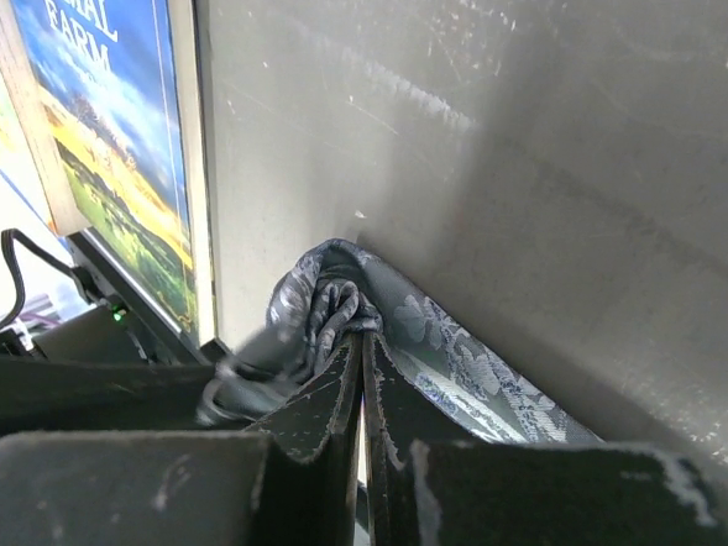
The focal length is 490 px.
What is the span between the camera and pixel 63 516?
0.03 meters

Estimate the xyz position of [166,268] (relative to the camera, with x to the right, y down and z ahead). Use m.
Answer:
(-0.101, -0.002, 0.249)

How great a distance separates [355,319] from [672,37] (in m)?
0.10

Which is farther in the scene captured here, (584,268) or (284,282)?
(284,282)

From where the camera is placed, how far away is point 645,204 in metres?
0.09

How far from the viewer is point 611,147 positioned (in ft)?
0.28

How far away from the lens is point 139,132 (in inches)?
7.77

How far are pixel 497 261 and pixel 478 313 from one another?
18 mm

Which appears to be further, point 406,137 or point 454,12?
point 406,137

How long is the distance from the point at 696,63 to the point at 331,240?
0.10m

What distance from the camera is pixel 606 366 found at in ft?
0.34

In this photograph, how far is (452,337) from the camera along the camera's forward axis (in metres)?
0.13

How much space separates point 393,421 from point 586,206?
5.5 cm

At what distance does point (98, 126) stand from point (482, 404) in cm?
21.2

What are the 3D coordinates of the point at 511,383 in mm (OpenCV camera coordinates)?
(36, 27, 119)

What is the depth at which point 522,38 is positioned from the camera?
3.42 inches

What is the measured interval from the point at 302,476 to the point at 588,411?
0.10m

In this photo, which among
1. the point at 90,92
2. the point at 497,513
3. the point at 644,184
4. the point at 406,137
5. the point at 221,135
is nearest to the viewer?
the point at 497,513

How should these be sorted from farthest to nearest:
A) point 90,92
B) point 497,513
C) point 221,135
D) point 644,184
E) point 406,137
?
point 90,92, point 221,135, point 406,137, point 644,184, point 497,513

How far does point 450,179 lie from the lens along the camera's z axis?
11.2 cm

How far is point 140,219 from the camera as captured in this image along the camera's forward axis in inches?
9.57

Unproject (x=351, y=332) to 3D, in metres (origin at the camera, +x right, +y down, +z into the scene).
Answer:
(-0.003, 0.017, 0.140)

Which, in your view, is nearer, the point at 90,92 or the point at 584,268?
the point at 584,268
